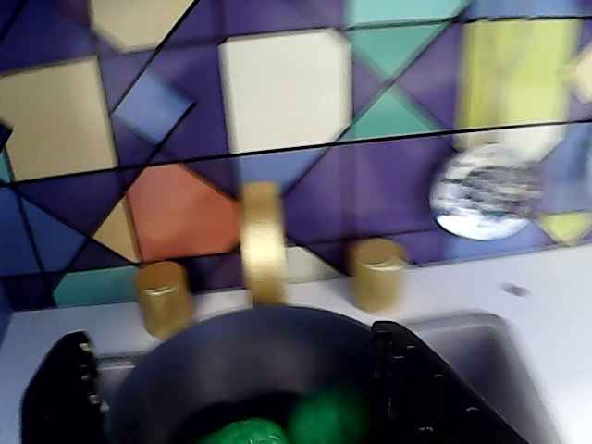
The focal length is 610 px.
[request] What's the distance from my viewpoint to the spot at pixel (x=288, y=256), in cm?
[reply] 35.5 cm
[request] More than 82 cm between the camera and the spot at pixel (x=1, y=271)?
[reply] no
